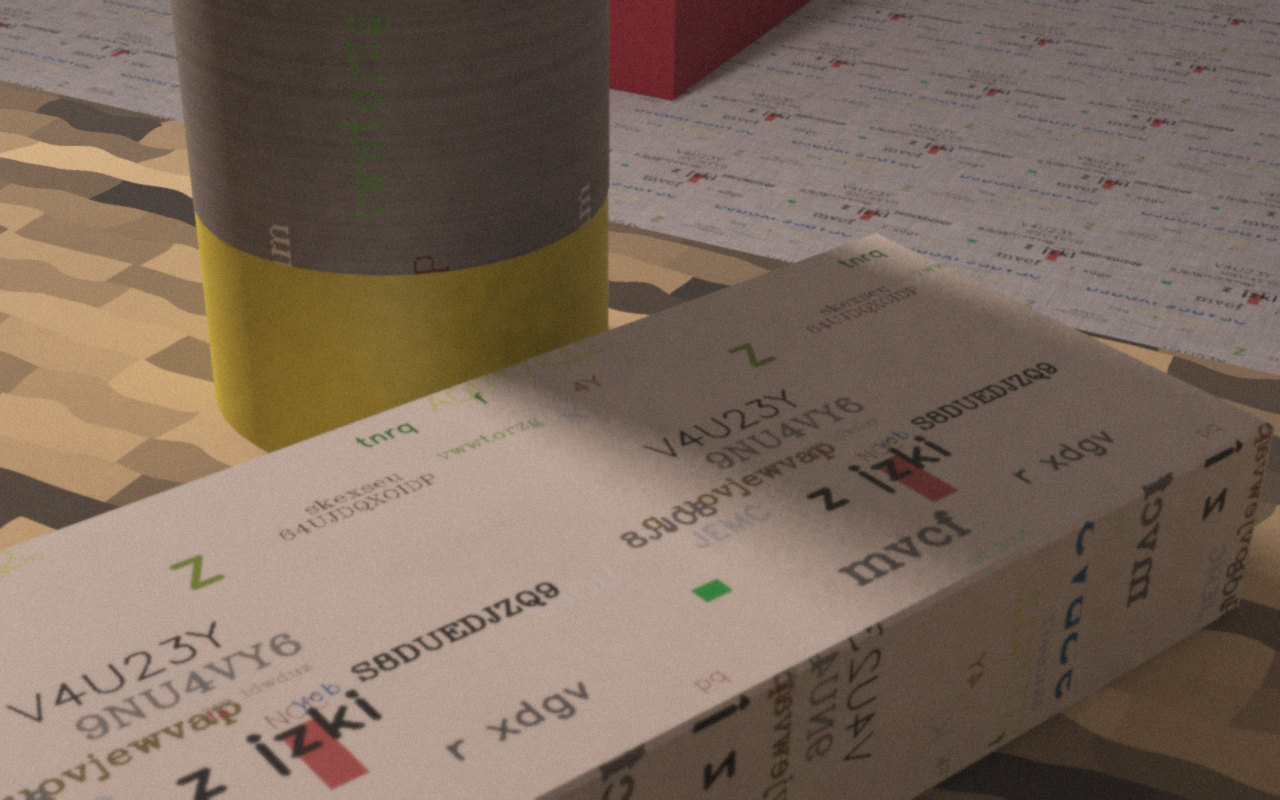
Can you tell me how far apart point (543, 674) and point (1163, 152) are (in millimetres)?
2033

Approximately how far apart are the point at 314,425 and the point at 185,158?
14.9cm

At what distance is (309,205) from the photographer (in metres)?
0.325

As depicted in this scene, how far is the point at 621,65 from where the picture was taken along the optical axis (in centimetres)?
229.0

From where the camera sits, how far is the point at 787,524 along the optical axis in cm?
27.5

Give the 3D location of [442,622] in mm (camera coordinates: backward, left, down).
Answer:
(-254, 25, 29)

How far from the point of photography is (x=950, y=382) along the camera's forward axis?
310 mm

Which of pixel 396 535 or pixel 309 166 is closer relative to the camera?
pixel 396 535

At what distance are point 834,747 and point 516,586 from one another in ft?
0.154

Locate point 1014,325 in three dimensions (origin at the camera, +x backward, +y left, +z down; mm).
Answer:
(-327, -62, -12)

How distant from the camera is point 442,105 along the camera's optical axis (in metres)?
0.317

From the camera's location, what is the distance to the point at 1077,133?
2.211 metres

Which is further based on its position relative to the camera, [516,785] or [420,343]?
[420,343]

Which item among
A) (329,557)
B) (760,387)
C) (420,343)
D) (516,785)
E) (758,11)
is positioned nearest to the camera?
(516,785)

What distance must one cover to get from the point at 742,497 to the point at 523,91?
3.32 inches

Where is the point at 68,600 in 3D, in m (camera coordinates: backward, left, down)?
(-0.257, 0.075, 0.026)

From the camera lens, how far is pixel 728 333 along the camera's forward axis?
323mm

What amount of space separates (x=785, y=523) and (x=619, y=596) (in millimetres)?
29

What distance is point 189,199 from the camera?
0.452m

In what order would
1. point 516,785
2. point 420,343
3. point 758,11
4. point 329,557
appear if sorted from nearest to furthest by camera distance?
point 516,785
point 329,557
point 420,343
point 758,11

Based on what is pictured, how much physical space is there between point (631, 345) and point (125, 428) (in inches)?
4.12

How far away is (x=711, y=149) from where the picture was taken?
7.091ft

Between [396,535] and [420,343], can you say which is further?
[420,343]
